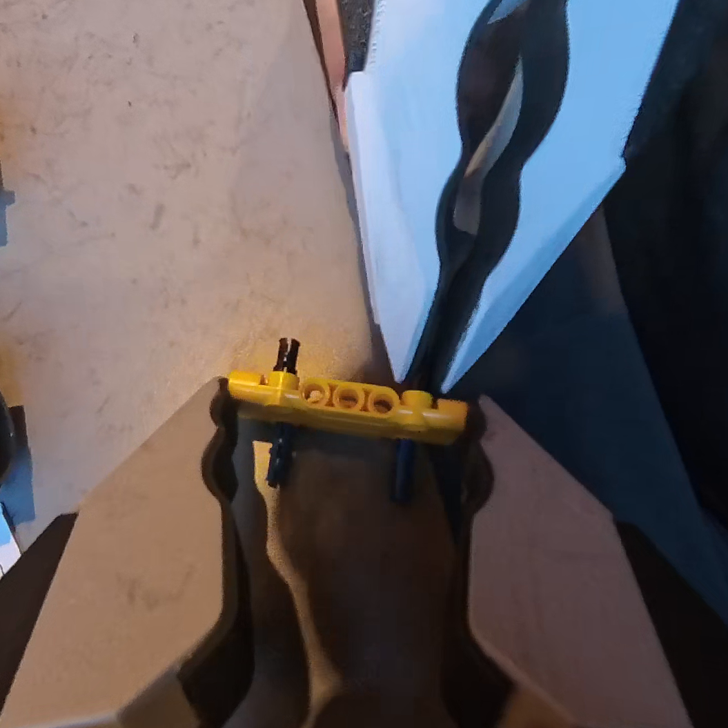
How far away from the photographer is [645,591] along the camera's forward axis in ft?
0.246

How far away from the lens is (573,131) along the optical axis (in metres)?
0.127

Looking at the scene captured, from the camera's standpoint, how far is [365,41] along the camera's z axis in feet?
0.390

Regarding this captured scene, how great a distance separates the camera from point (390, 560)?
0.452 ft

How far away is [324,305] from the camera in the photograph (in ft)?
0.539

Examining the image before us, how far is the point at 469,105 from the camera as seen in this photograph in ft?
0.599

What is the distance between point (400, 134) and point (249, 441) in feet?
0.267

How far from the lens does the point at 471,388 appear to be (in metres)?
0.236

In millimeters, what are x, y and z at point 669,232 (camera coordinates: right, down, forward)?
(117, -47, 228)

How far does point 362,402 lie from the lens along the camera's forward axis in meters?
0.129

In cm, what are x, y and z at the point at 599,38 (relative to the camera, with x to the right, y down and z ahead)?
(4.7, -6.3, 12.6)

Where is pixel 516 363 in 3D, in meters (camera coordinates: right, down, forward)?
(0.065, 0.003, 0.244)

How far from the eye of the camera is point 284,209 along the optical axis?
17.5 cm
